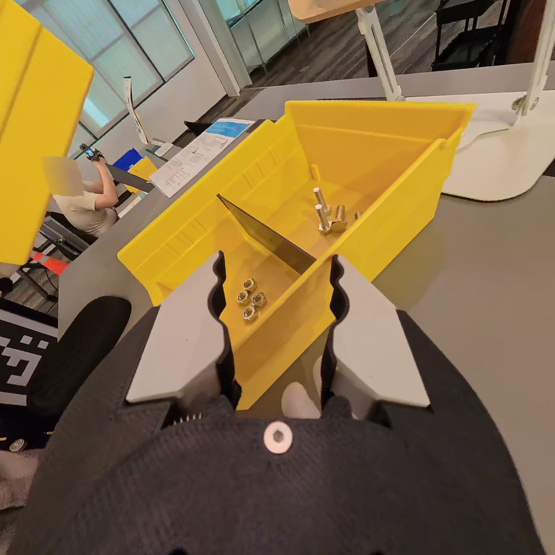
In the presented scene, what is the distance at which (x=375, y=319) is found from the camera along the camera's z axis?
0.281 ft

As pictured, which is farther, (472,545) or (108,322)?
(108,322)

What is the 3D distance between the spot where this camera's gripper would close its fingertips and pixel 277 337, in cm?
5.8

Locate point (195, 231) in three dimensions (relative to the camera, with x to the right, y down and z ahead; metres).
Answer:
(-0.103, -0.058, 0.291)

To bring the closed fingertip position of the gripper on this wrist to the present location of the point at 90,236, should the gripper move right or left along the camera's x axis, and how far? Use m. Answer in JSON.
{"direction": "left", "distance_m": 1.547}

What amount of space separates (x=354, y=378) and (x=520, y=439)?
159 mm

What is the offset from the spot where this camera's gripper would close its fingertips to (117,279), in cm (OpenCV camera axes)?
(-31.1, 1.8, 30.0)

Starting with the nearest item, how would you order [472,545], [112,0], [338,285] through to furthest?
[472,545], [338,285], [112,0]

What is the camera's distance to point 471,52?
1500 mm

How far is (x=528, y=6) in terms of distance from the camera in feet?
5.07

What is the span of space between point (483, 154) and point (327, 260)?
24.3cm

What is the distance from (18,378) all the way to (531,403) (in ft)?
2.96

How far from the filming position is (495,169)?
0.23 metres

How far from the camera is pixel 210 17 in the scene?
382.4 cm

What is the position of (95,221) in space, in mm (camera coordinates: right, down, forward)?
(-1526, -469, 1953)

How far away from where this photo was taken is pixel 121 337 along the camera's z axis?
35.3cm

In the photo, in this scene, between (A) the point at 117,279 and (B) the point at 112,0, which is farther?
(B) the point at 112,0

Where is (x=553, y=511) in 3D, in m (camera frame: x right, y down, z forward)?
(0.145, 0.122, 0.122)

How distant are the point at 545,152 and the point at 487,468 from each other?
313 millimetres

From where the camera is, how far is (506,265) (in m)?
0.19

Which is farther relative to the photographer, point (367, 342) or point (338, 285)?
point (338, 285)

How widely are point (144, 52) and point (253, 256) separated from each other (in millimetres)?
5479

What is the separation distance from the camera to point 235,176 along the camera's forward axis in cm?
29.0

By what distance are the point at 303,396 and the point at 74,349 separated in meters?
0.37

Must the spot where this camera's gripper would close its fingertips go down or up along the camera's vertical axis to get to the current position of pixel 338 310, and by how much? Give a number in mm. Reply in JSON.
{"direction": "down", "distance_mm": 30}

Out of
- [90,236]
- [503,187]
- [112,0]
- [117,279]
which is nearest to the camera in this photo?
[503,187]

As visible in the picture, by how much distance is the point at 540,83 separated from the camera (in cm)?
20.7
